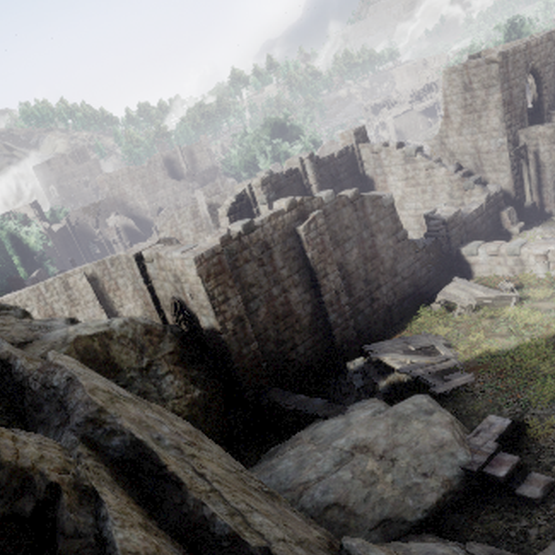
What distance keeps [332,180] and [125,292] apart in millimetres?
16946

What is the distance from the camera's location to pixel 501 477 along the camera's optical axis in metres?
13.0

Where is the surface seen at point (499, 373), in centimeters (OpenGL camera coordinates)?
(792, -346, -1907)

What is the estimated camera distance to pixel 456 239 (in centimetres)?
2922

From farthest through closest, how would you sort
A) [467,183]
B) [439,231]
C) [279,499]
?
[467,183] > [439,231] > [279,499]

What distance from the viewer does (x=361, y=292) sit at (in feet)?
82.9

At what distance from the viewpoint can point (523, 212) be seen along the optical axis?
120 feet

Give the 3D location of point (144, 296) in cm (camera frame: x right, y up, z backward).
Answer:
(-573, -94, -2386)

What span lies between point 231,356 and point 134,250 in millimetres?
6653

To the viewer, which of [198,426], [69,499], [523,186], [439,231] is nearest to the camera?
[69,499]

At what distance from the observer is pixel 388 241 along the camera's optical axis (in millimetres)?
26339

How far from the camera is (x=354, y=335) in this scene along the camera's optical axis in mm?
24518

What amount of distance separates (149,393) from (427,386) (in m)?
9.63

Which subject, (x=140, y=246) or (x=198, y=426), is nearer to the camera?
(x=198, y=426)

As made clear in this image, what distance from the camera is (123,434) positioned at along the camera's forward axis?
31.2 feet

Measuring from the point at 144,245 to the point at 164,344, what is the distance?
6823mm

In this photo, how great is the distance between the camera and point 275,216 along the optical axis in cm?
2200

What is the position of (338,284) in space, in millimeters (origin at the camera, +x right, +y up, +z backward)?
(2662, -421, -23774)

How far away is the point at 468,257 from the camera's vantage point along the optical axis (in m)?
28.7

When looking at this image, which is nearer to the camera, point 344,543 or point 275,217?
point 344,543

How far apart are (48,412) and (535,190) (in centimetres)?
3342

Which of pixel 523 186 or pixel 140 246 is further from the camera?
pixel 523 186

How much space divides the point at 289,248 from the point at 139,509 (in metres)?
15.8
